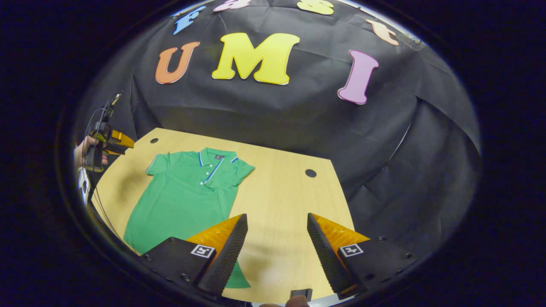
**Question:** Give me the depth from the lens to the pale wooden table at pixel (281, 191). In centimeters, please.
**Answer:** Estimated at 46.1 cm.

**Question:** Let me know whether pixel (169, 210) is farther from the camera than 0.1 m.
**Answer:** Yep.

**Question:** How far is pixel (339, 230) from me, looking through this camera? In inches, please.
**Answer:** 3.7 in.

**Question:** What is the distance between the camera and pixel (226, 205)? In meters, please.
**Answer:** Maybe 0.367 m.

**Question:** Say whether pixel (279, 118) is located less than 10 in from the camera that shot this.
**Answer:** Nope.

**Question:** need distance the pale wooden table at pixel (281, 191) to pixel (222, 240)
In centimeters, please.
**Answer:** Just about 38.7 cm.

